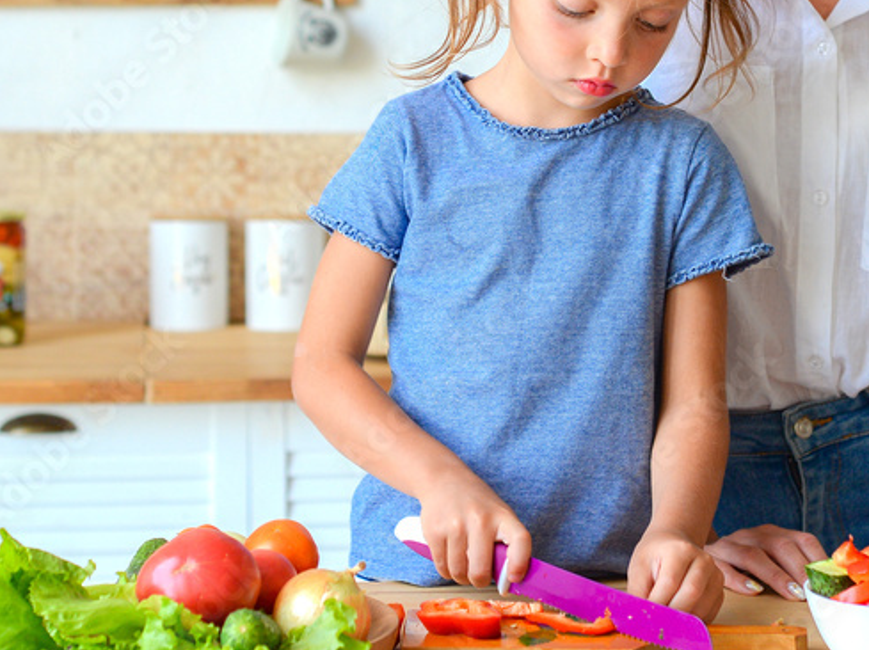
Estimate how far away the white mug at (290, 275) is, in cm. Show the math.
Edges: (285, 219), (285, 331)
Real size ≈ 17.1 cm
Apparent size = 331 - 219 = 112 px
Focal length ≈ 1570 px
Distance from the camera = focal length × real size / apparent size = 1570 × 17.1 / 112 = 239.7 cm
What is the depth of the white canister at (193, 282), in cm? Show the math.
Edges: (188, 219), (188, 331)
Real size ≈ 17.2 cm
Apparent size = 331 - 219 = 112 px
Distance from the camera = focal length × real size / apparent size = 1570 × 17.2 / 112 = 241.1 cm
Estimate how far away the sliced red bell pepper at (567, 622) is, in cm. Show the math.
Edges: (523, 620), (615, 626)
Real size ≈ 5.5 cm
Apparent size = √((615 - 523)² + (626 - 620)²) = 92 px
Distance from the camera = focal length × real size / apparent size = 1570 × 5.5 / 92 = 93.9 cm
